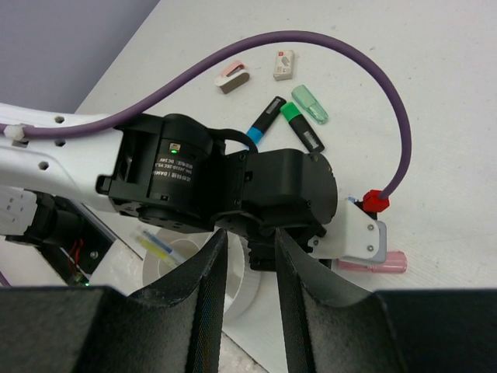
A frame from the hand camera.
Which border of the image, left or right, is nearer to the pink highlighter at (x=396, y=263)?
right
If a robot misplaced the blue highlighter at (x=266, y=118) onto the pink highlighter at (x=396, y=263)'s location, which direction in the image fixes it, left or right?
left
